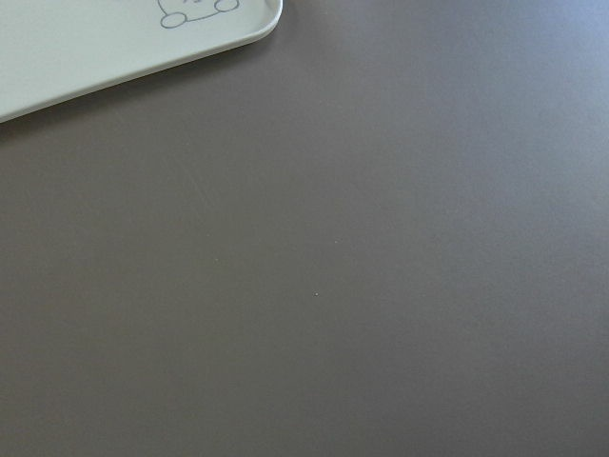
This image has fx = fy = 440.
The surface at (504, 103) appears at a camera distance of 33cm.
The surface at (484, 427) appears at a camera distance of 27cm.
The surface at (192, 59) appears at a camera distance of 31cm.
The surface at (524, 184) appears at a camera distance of 32cm.
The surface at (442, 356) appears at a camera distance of 28cm.
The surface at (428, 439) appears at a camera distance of 26cm.
